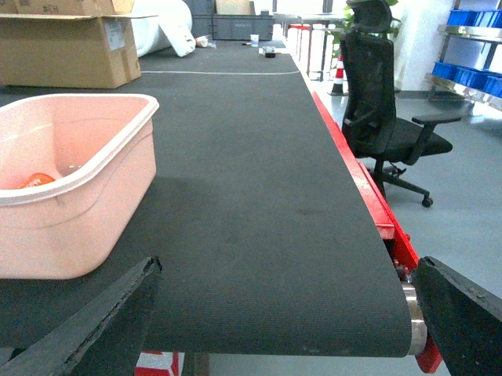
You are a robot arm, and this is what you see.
Please estimate how far the box seen at 61,226 lies ahead of the gripper tips along its pointing axis. Tell me briefly. -> I'd say 18.0 cm.
Where is the box seen at 61,226 left-right relative to the gripper fingers, and how far? Tell me briefly. -> About 21.0 cm to the left.
